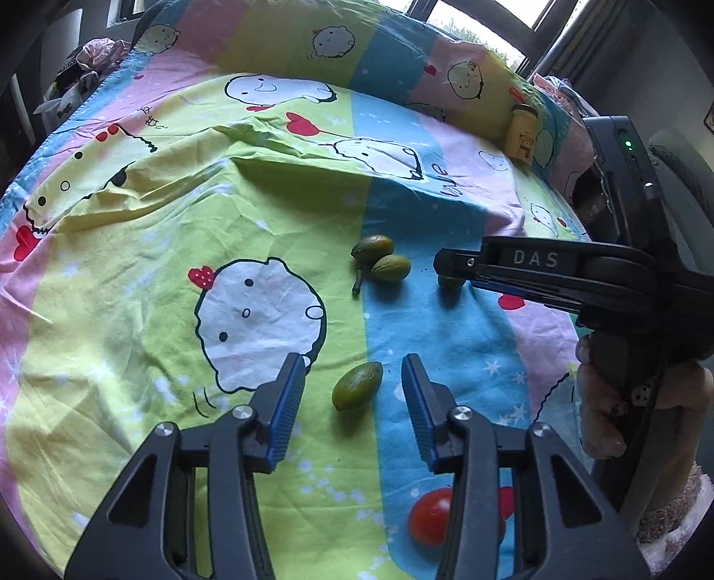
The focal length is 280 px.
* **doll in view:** no
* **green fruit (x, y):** column 357, row 386
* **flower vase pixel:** no flower vase in this image
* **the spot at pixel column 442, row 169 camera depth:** 30 centimeters
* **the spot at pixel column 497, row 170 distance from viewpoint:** 37 centimeters
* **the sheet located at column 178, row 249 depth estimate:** 12 centimeters
